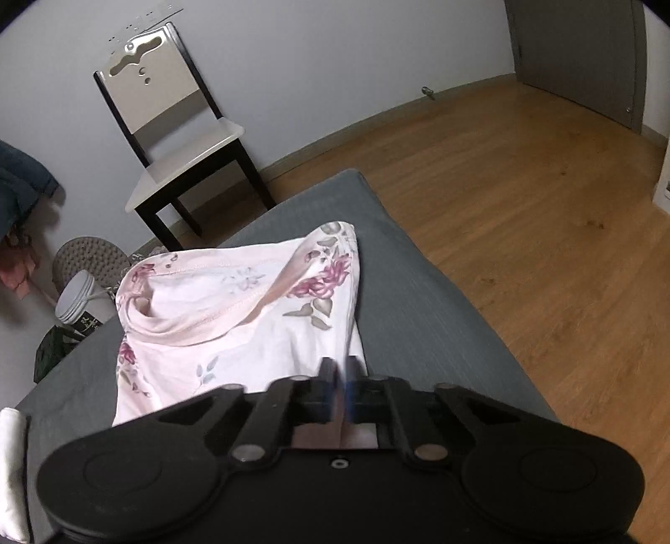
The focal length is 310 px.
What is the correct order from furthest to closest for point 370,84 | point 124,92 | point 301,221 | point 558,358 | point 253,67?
point 370,84 → point 253,67 → point 124,92 → point 558,358 → point 301,221

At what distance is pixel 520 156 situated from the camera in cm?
90.2

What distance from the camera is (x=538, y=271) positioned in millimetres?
635

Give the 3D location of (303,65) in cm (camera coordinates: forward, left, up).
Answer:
(100.9, 14.3, 90.8)

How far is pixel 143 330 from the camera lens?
157 mm

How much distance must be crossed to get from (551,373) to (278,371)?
1.945 ft

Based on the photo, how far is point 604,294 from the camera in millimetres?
533

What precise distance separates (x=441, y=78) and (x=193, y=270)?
5.327 ft

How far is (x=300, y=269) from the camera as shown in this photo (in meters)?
0.186

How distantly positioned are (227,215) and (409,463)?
1339mm

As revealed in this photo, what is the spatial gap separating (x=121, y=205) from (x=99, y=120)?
395mm

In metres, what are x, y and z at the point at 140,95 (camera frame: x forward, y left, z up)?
(0.768, 0.707, 0.693)

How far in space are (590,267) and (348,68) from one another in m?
1.179

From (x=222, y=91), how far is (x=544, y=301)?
1.270 metres

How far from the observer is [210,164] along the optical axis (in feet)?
2.388

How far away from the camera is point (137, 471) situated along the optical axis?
39mm

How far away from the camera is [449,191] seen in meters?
0.891

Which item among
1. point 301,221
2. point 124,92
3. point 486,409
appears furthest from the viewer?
point 124,92

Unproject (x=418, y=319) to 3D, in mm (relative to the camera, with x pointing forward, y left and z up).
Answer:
(151, -40, -15)

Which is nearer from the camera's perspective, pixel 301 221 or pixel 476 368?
pixel 476 368

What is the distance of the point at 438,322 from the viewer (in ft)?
0.480

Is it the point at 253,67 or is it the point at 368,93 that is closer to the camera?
the point at 253,67
